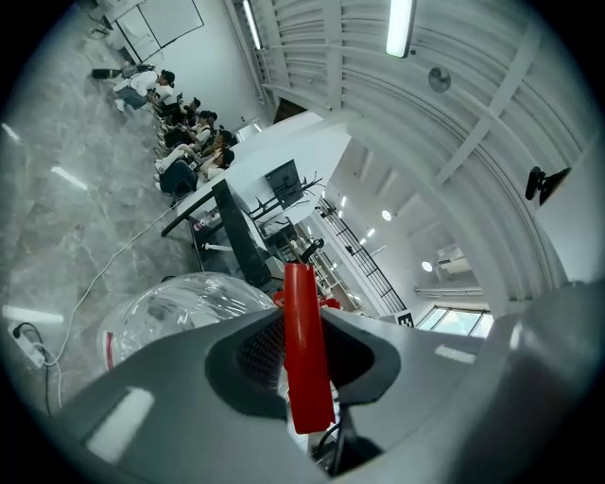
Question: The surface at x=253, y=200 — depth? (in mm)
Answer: 3030mm.

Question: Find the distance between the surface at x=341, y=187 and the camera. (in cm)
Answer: 683.4cm.

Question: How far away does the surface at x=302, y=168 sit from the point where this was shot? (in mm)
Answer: 3090mm.

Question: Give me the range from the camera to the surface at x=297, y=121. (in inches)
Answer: 80.5in.

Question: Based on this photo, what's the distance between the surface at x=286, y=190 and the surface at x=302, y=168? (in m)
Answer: 0.631m.

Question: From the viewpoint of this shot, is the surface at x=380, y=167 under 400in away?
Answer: Yes.

